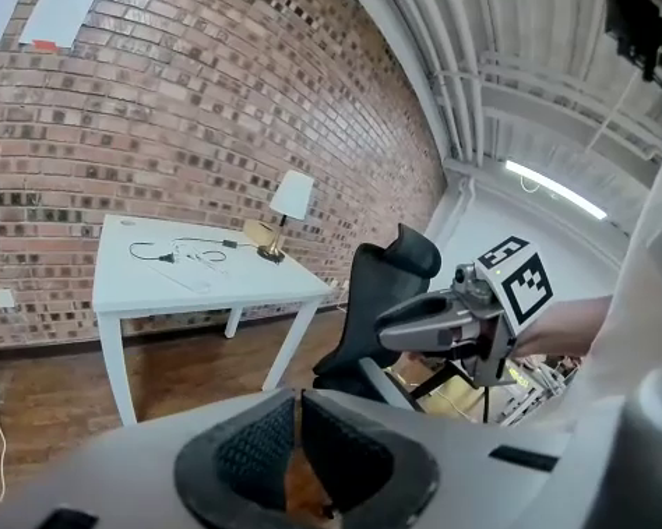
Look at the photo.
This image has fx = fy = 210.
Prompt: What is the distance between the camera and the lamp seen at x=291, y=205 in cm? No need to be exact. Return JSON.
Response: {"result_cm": 82}

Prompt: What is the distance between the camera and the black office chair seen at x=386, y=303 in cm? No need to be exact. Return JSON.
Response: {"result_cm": 85}

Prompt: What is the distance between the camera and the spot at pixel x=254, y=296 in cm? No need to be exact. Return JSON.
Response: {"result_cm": 57}

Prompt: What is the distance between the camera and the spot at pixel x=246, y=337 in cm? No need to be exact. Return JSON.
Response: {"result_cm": 140}

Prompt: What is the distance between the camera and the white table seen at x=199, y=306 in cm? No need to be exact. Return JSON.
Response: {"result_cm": 45}

